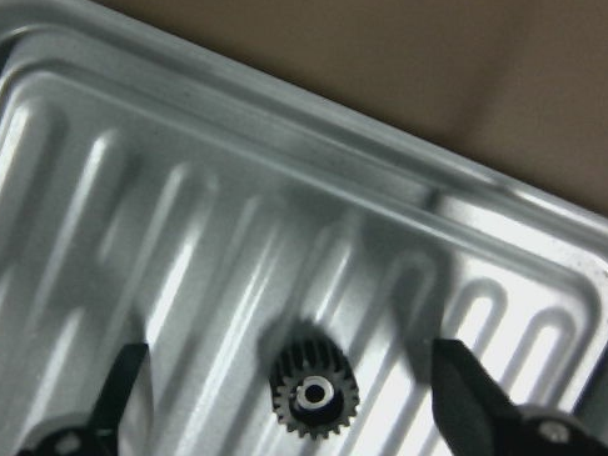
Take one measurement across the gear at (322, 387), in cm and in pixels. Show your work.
Actual size ≈ 2.1 cm
Edge pixels: (271, 393), (356, 384)
Size in the image = √((356 - 271)² + (393 - 384)²) = 85 px
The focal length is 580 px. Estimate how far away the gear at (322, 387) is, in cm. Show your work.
Depth = focal length · actual size / size in the image = 580 · 2.1 / 85 = 14.3 cm
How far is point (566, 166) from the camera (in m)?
0.149
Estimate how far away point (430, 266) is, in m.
0.149
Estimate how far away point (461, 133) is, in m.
0.147
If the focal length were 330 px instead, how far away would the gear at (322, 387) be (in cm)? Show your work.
Depth = focal length · actual size / size in the image = 330 · 2.1 / 85 = 8.2 cm
